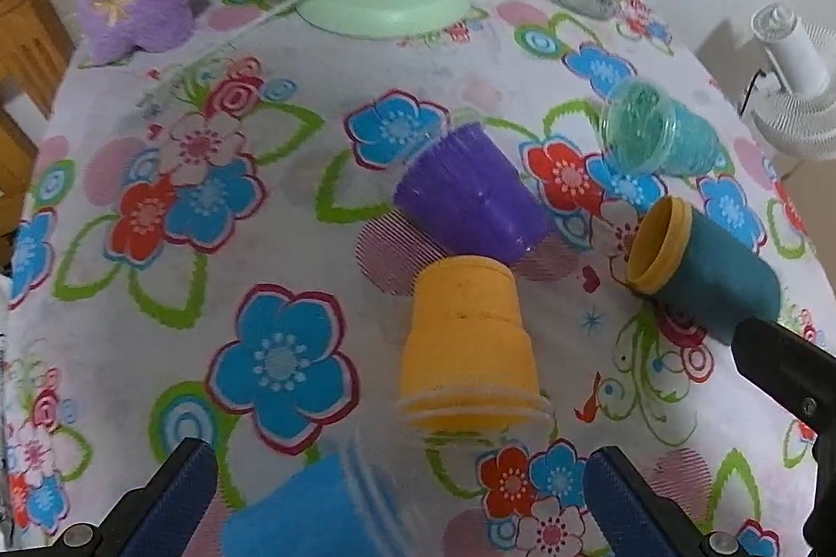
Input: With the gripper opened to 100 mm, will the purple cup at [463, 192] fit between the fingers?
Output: yes
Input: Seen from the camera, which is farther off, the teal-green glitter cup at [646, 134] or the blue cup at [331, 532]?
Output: teal-green glitter cup
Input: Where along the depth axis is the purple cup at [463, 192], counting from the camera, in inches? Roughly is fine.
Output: 8
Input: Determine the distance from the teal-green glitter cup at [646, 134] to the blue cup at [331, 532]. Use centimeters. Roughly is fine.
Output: 31
